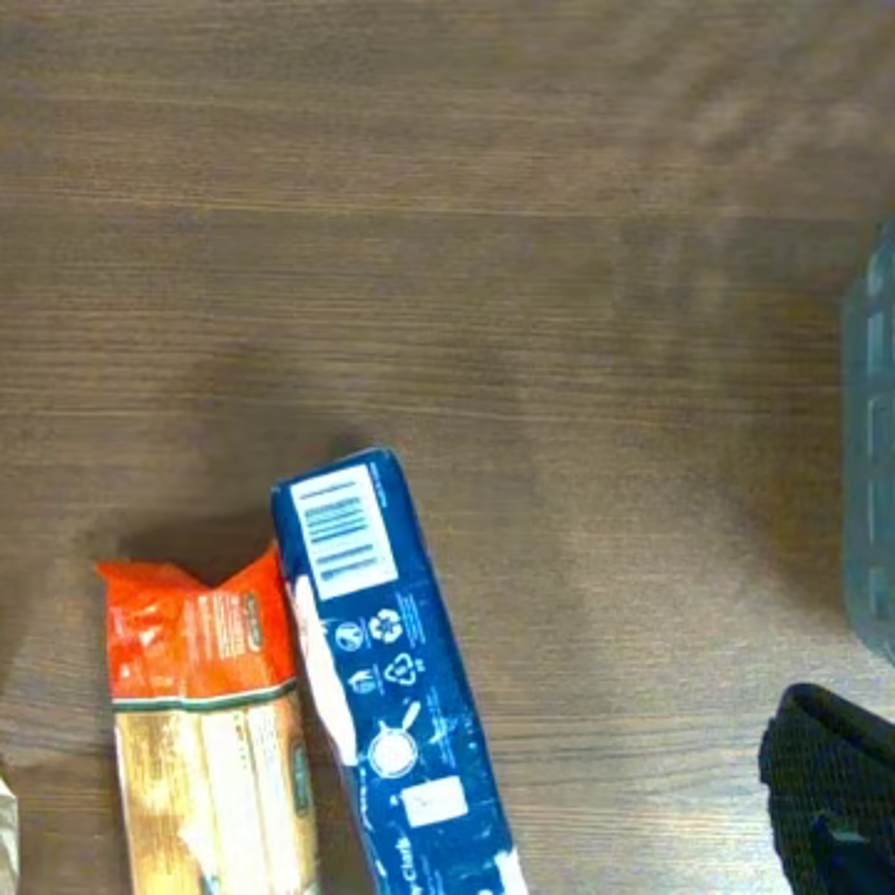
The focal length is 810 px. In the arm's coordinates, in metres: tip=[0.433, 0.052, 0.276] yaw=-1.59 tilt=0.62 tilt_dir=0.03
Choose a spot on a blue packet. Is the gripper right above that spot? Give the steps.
Blue packet: at (386, 679)
Spot straight below the gripper: (390, 628)
Gap right in the picture ≈ -0.002 m
Gap up in the picture ≈ -0.018 m
Picture right, in the arm's axes = (cos(yaw), sin(yaw)) = (cos(-1.59), sin(-1.59)) = (-0.019, -1.000)
Picture up, in the arm's axes = (-sin(yaw), cos(yaw)) = (1.000, -0.019)
Move = gap right × picture right + gap up × picture up = -0.002 × (-0.019, -1.000) + (-0.018) × (1.000, -0.019) = (-0.018, 0.002) m
Target = tip + move = (0.433, 0.052) + (-0.018, 0.002) = (0.415, 0.054) m
Distance to move = √((-0.018)² + 0.002²) = 0.018 m
Lined up (within 0.02 m)? 0.018 < 0.02, so yes
